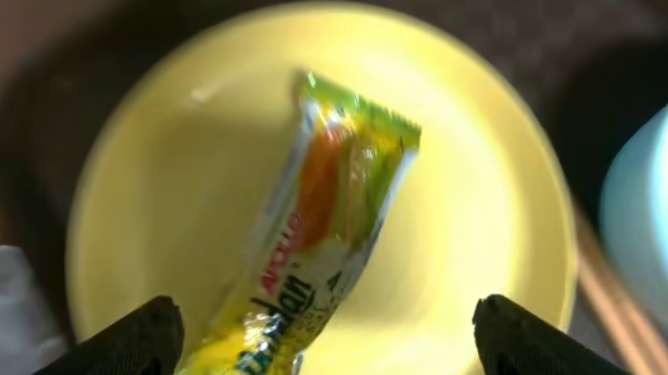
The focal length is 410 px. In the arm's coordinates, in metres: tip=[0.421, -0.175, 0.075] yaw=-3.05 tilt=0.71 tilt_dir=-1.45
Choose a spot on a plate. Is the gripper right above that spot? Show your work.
Plate: at (190, 151)
Where the gripper would land: (326, 302)
Error right in the picture ≈ -0.060 m
Error up in the picture ≈ 0.062 m
Picture right, in the arm's axes = (cos(yaw), sin(yaw)) = (cos(-3.05), sin(-3.05)) = (-0.996, -0.091)
Picture up, in the arm's axes = (-sin(yaw), cos(yaw)) = (0.091, -0.996)
Move = error right × picture right + error up × picture up = -0.060 × (-0.996, -0.091) + 0.062 × (0.091, -0.996) = (0.065, -0.056) m
Target = tip + move = (0.421, -0.175) + (0.065, -0.056) = (0.486, -0.231) m
Length of the move = √(0.065² + (-0.056)²) = 0.086 m
Lined up (within 0.02 m)? 0.086 ≥ 0.02, so no
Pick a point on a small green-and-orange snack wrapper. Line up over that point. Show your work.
Small green-and-orange snack wrapper: at (355, 149)
Where the gripper would land: (326, 302)
Error right in the picture ≈ 0.012 m
Error up in the picture ≈ 0.060 m
Picture right, in the arm's axes = (cos(yaw), sin(yaw)) = (cos(-3.05), sin(-3.05)) = (-0.996, -0.091)
Picture up, in the arm's axes = (-sin(yaw), cos(yaw)) = (0.091, -0.996)
Move = error right × picture right + error up × picture up = 0.012 × (-0.996, -0.091) + 0.060 × (0.091, -0.996) = (-0.006, -0.061) m
Target = tip + move = (0.421, -0.175) + (-0.006, -0.061) = (0.415, -0.236) m
Length of the move = √((-0.006)² + (-0.061)²) = 0.061 m
Lined up already (within 0.02 m)? 0.061 ≥ 0.02, so no
